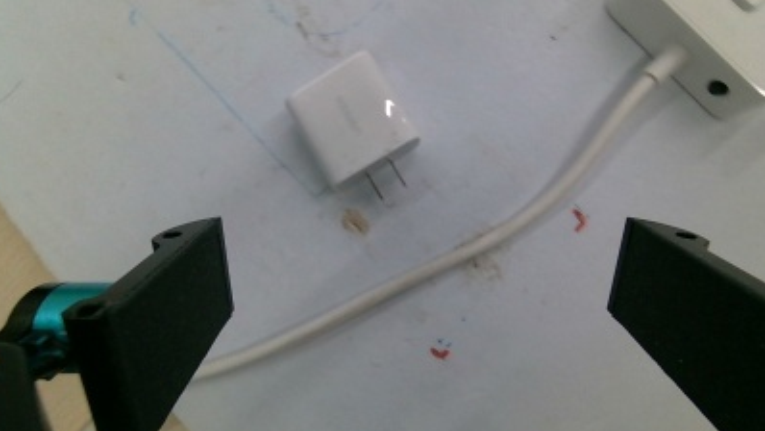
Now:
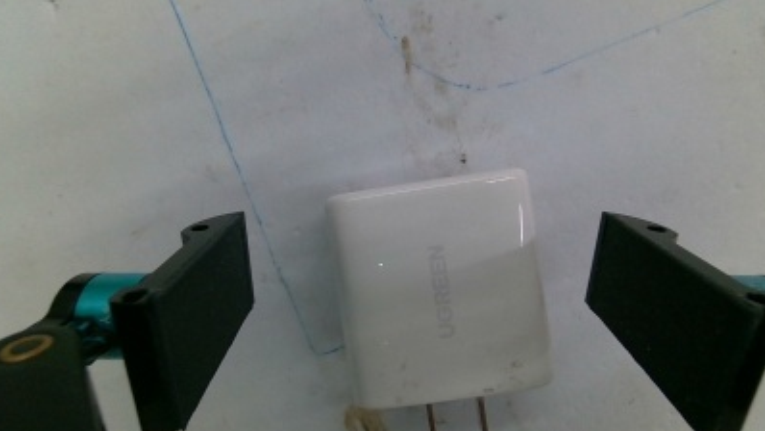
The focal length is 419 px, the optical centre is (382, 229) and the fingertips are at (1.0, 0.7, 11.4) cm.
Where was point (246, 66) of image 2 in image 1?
[227, 68]
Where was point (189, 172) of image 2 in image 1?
[215, 132]
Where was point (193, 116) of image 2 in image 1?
[209, 104]
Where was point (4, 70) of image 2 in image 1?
[108, 122]
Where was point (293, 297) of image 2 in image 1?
[291, 171]
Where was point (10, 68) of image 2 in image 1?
[110, 119]
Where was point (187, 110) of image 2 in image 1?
[206, 103]
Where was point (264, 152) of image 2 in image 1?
[251, 106]
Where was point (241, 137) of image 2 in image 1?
[237, 103]
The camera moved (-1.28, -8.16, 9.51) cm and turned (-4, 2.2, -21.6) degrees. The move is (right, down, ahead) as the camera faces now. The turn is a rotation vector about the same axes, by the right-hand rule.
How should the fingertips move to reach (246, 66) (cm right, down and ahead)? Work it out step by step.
In image 1: (227, 68)
Lens distortion: small
Corrected for the turn = (227, 68) rotated by (4, -2.2, 21.6) degrees = (283, -20)
Parallax in y = -20 - 66 = -86 px
Pixels from centre = -20 - 229 = -249 px
Depth = (focal length * move down - pixels from centre * move ahead) / parallax = (419 * (-8.16) - (-249) * 9.51) / (-86) = (-3419.04 - (-2367.99)) / (-86) = -1051.05 / (-86) = 12.2 cm
Right of the camera = (x - centre x) * depth / focal length = (246 - 382) * 12.2 / 419 = -4.0 cm
Down from the camera = (y - centre y) * depth / focal length = (66 - 229) * 12.2 / 419 = -4.7 cm
From the fingertips = (right, down, depth) - fingertips = (-4.0, -4.7, 12.2) - (1.0, 0.7, 11.4) = (-5.0, -5.4, 0.8) cm
Between the fingers? no
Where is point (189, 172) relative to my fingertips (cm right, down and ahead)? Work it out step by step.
In image 1: (215, 132)
Lens distortion: small
Corrected for the turn = (215, 132) rotated by (4, -2.2, 21.6) degrees = (247, 39)
Parallax in y = 39 - 172 = -133 px
Pixels from centre = 39 - 229 = -190 px
Depth = (focal length * move down - pixels from centre * move ahead) / parallax = (419 * (-8.16) - (-190) * 9.51) / (-133) = (-3419.04 - (-1806.9)) / (-133) = -1612.14 / (-133) = 12.1 cm
Right of the camera = (x - centre x) * depth / focal length = (189 - 382) * 12.1 / 419 = -5.6 cm
Down from the camera = (y - centre y) * depth / focal length = (172 - 229) * 12.1 / 419 = -1.6 cm
From the fingertips = (right, down, depth) - fingertips = (-5.6, -1.6, 12.1) - (1.0, 0.7, 11.4) = (-6.6, -2.3, 0.7) cm
Between the fingers? no
